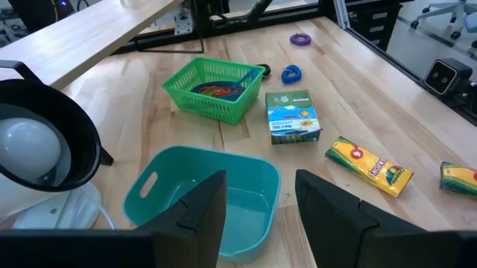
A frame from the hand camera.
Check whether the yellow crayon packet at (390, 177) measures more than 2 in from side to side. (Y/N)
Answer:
N
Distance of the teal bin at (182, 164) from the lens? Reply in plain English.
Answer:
12.1 in, roughly.
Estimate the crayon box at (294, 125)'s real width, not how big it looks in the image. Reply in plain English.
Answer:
It measures about 2.8 in.
